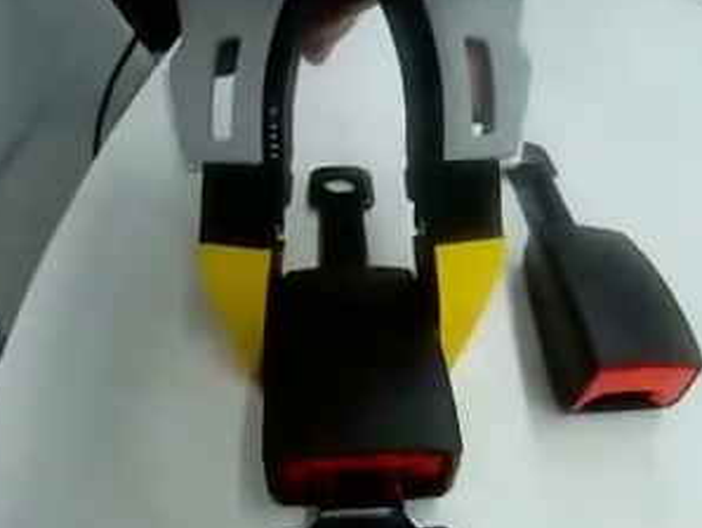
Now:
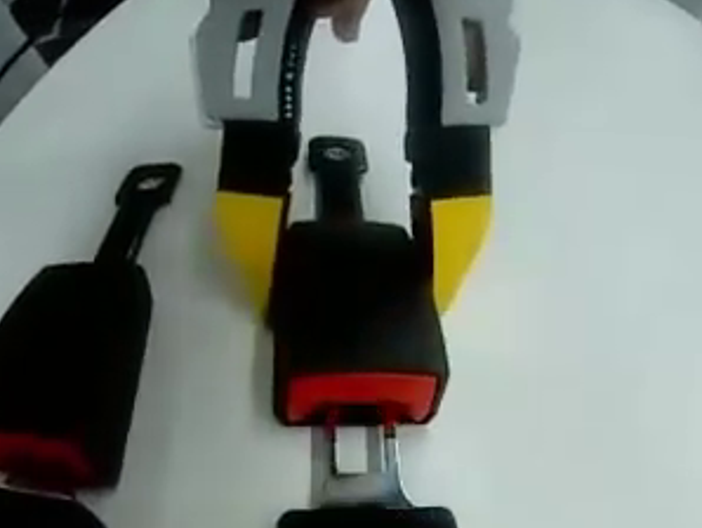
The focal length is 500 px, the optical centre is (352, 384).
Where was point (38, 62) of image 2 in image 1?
[147, 61]
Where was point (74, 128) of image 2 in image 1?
hidden
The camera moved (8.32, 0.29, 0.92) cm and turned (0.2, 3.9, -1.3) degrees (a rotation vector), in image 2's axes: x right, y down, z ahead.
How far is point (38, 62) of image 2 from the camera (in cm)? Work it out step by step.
In image 1: (147, 61)
Lens distortion: too large to triangulate
Depth by eye ≈ 27.4 cm
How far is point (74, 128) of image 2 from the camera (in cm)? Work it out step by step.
In image 1: hidden, so can't triangulate
Depth by eye ≈ 24.2 cm
